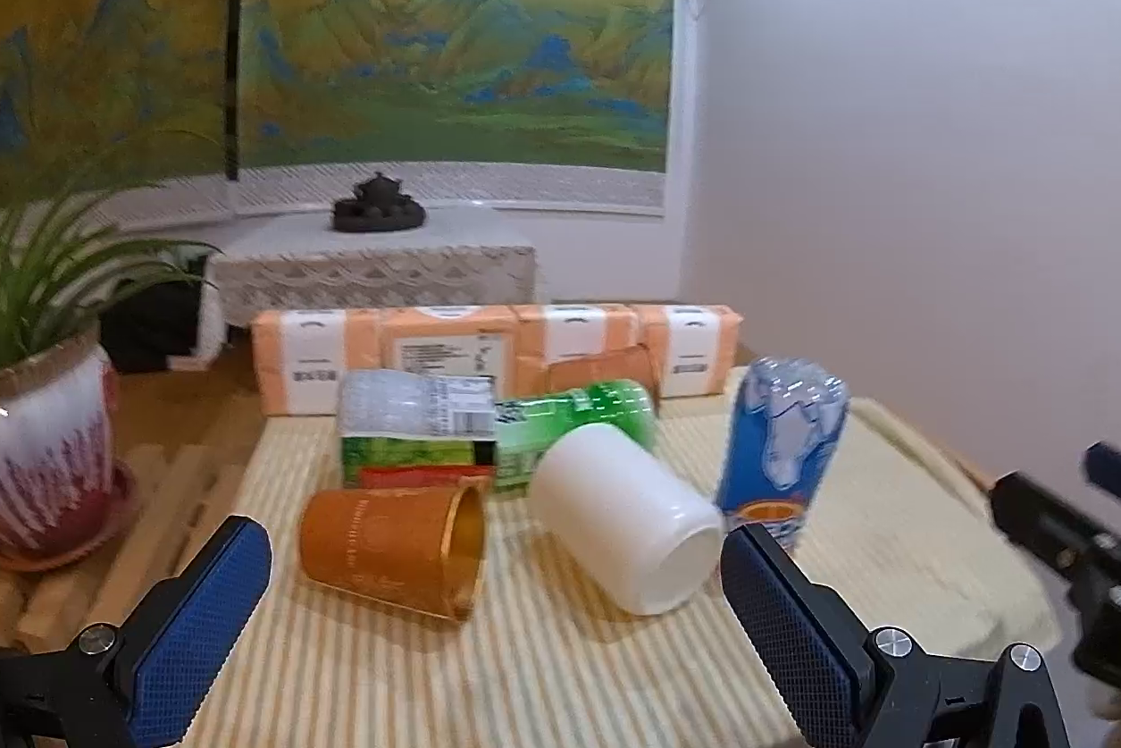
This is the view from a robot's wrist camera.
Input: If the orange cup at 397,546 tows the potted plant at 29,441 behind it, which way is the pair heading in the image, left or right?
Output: right
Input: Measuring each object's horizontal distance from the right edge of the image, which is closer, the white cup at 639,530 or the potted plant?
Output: the white cup
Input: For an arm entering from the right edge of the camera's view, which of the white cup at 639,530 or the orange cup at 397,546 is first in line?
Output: the white cup
